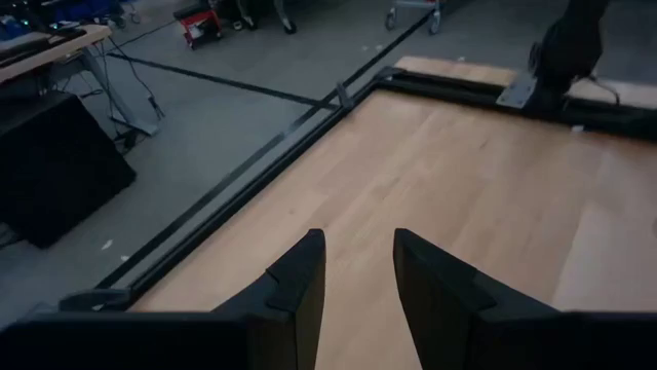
Between the point at [298, 60] and the point at [572, 150], the greater distance from the camera belongs to the point at [298, 60].
Looking through the camera, the point at [123, 119] is about 2.56 meters away.
The point at [227, 125] sits 2.32 meters from the camera.
The point at [166, 97] lies at roughly 2.84 meters from the camera.
Along the camera's viewing axis, the point at [616, 199] is 0.48 meters out.
A straight line from the point at [298, 60] to the point at [166, 97] would be 1.18 meters long.
In camera coordinates, the point at [77, 299] has a depth of 0.47 meters.
The actual distance between the point at [77, 299] and the point at [616, 199] is close to 0.79 meters.
